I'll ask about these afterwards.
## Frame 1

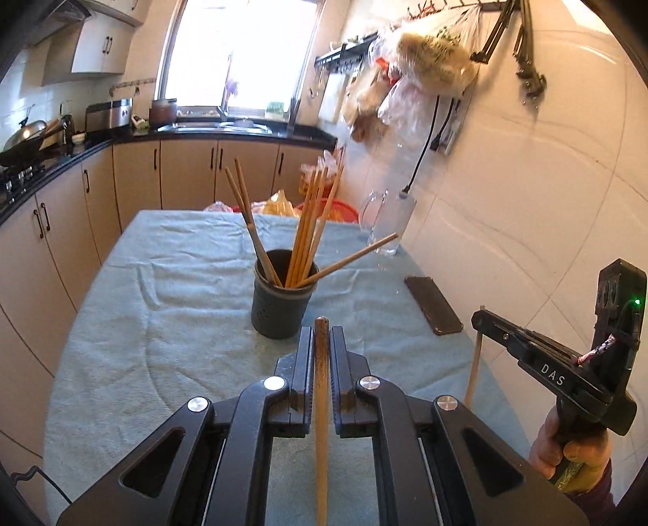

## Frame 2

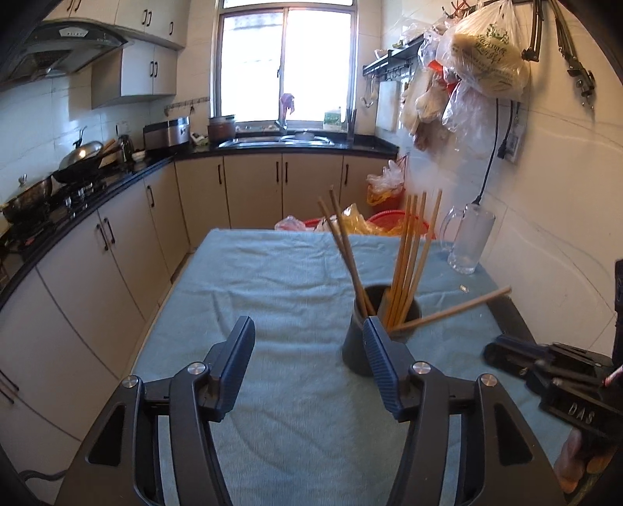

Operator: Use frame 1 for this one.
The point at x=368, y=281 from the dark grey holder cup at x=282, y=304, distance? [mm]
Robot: Straight line: 251 mm.
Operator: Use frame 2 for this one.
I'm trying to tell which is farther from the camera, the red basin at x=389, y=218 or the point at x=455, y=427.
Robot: The red basin at x=389, y=218 is farther.
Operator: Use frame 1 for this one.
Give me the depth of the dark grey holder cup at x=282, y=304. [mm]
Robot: Close to 293 mm.
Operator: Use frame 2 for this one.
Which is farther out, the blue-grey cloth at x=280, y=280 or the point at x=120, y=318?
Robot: That's the point at x=120, y=318.
